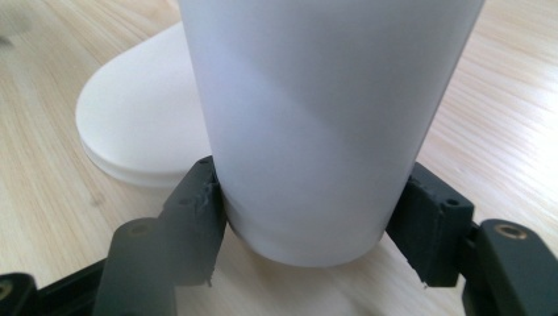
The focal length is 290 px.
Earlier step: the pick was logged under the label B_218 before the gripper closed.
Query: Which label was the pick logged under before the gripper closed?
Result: The pick was logged under the label B_218.
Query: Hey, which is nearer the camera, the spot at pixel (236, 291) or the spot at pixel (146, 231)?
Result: the spot at pixel (146, 231)
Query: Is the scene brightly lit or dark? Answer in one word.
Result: Bright
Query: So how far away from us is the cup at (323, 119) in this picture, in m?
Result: 0.050 m
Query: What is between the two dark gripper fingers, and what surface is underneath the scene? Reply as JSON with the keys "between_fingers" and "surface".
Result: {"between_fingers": "white cup", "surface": "light wood-grain tabletop"}
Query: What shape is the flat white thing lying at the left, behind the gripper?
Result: Flat with a rounded end
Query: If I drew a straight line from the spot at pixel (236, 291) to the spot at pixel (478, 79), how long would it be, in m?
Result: 0.182 m
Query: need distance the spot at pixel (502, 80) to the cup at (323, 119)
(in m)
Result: 0.183 m
